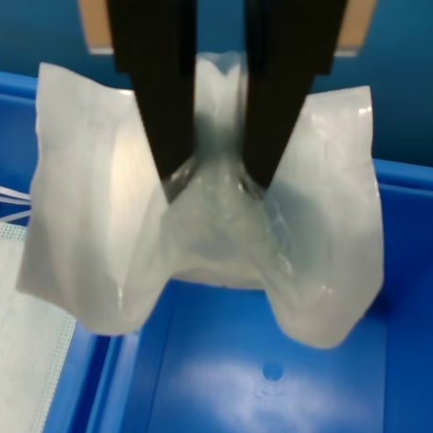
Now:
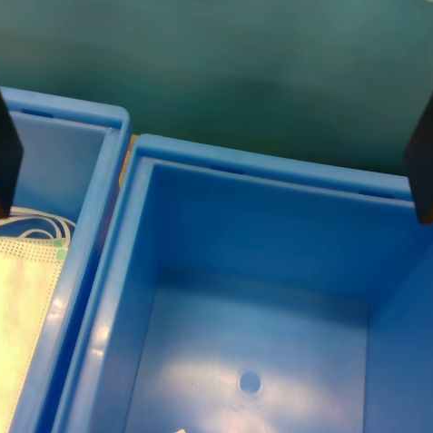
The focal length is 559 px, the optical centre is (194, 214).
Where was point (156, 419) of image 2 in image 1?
[181, 405]
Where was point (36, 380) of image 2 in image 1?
[78, 357]
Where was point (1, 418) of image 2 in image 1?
[32, 400]
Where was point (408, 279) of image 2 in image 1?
[431, 270]
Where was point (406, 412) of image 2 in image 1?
[429, 399]
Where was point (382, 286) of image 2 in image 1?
[404, 278]
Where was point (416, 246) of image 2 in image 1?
out of view
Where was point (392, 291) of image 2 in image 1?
[414, 283]
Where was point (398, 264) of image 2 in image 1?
[420, 256]
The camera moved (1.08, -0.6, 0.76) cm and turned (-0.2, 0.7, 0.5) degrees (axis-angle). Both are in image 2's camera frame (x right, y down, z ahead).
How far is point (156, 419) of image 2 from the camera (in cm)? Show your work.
Same point in image 1: (181, 405)
Lens distortion: small
Corrected for the turn = (181, 405) rotated by (0.2, -0.7, -0.5) degrees = (176, 403)
Shift in x = 176 - 156 = 20 px
Pixels from centre = 176 - 194 = -18 px
Depth = (focal length * move right - pixels from centre * move ahead) / shift = (559 * 1.08 - (-18) * 0.76) / 20 = (603.72 - (-13.68)) / 20 = 617.4 / 20 = 30.9 cm
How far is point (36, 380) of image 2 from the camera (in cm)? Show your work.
Same point in image 1: (78, 357)
Lens distortion: small
Corrected for the turn = (78, 357) rotated by (0.2, -0.7, -0.5) degrees = (72, 356)
Shift in x = 72 - 36 = 36 px
Pixels from centre = 72 - 194 = -122 px
Depth = (focal length * move right - pixels from centre * move ahead) / shift = (559 * 1.08 - (-122) * 0.76) / 36 = (603.72 - (-92.72)) / 36 = 696.44 / 36 = 19.3 cm
